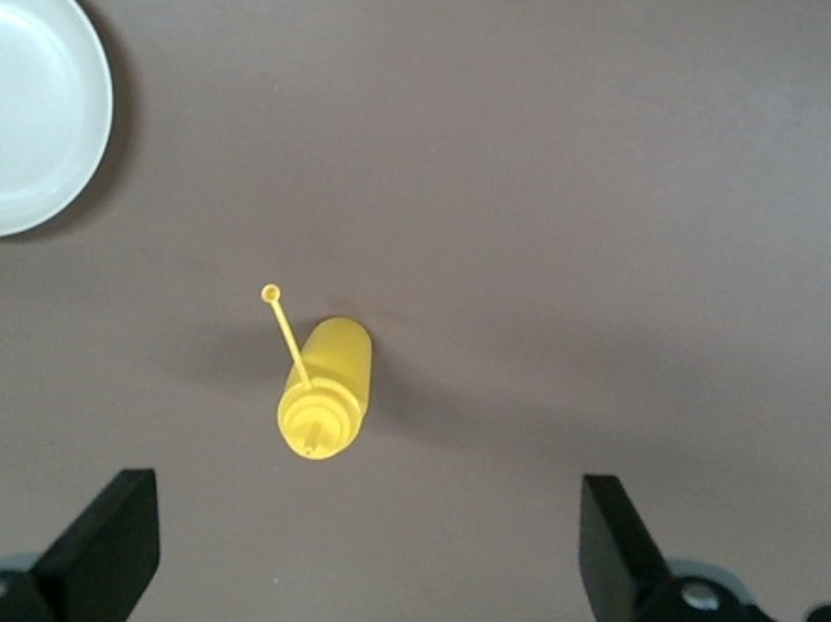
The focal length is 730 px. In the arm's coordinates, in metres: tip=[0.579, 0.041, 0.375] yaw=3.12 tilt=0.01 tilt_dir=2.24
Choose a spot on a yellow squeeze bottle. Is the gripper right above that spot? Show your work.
Yellow squeeze bottle: pixel (325, 400)
Spot straight below the gripper: (398, 243)
Error right in the image ≈ -0.040 m
Error up in the image ≈ -0.067 m
Image right, in the arm's axes = (cos(yaw), sin(yaw)) = (cos(3.12), sin(3.12)) = (-1.000, 0.022)
Image up, in the arm's axes = (-sin(yaw), cos(yaw)) = (-0.022, -1.000)
Move = error right × image right + error up × image up = -0.040 × (-1.000, 0.022) + (-0.067) × (-0.022, -1.000) = (0.041, 0.066) m
Target = tip + move = (0.579, 0.041) + (0.041, 0.066) = (0.620, 0.107) m
Length of the move = √(0.041² + 0.066²) = 0.078 m
Lined up (within 0.02 m)? 0.078 ≥ 0.02, so no
